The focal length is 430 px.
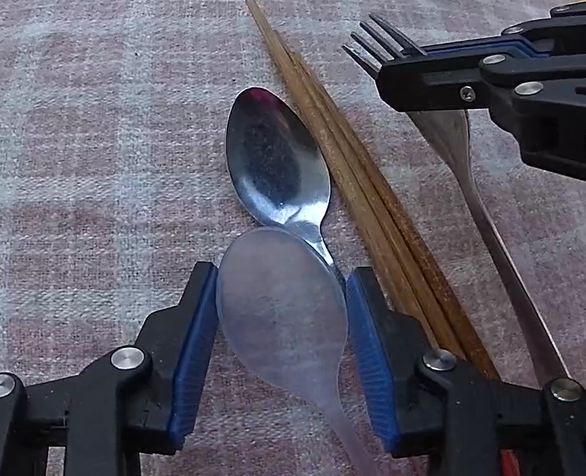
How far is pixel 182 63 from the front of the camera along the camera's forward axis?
0.156m

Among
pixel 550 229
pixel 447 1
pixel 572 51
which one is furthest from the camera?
pixel 447 1

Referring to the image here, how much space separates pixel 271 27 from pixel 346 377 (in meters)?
0.142

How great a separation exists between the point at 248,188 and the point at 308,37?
8.2cm

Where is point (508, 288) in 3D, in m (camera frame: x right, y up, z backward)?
(0.083, -0.022, -0.153)

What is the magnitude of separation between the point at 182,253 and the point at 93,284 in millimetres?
30

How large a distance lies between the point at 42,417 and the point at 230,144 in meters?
0.104

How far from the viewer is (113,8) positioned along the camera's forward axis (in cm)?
15.9

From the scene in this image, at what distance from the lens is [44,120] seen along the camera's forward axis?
5.33 inches

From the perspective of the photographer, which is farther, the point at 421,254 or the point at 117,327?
the point at 421,254

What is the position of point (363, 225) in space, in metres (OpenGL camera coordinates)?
(0.024, 0.004, -0.145)

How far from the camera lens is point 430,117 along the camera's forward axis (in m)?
0.147

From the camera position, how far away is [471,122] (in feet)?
0.585

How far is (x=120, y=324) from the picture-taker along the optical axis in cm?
12.1

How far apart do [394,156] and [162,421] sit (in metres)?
0.128

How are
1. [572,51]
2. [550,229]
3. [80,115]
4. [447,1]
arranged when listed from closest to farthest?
[572,51] < [80,115] < [550,229] < [447,1]

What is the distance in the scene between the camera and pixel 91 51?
5.85 inches

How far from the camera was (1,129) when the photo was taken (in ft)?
0.426

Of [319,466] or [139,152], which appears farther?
[139,152]

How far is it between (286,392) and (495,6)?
244 mm

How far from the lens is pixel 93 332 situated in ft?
0.388

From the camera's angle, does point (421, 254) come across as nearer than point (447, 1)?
Yes

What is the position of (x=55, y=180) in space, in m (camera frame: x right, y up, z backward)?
(-0.080, 0.017, -0.130)
